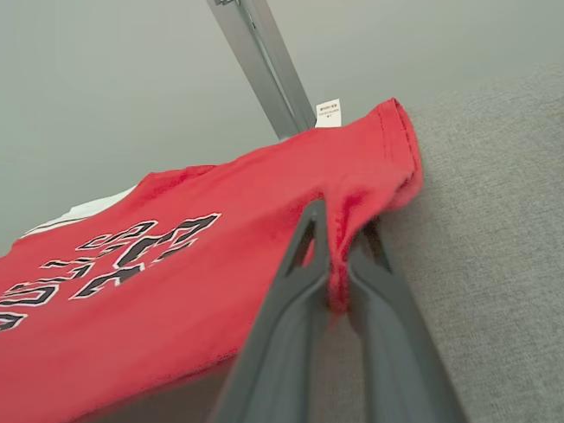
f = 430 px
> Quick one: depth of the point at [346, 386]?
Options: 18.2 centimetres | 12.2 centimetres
18.2 centimetres
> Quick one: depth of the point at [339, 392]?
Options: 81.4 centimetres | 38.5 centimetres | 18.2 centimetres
18.2 centimetres
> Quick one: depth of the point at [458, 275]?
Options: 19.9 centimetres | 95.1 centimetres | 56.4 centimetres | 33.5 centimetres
19.9 centimetres
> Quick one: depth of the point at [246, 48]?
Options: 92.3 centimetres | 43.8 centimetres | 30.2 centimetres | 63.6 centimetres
63.6 centimetres
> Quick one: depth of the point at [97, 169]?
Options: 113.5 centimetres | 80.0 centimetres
80.0 centimetres
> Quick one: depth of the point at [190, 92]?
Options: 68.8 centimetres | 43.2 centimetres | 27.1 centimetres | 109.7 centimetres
68.8 centimetres
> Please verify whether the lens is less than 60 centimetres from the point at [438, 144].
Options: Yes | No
Yes
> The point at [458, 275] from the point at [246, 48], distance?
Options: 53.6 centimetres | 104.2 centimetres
53.6 centimetres
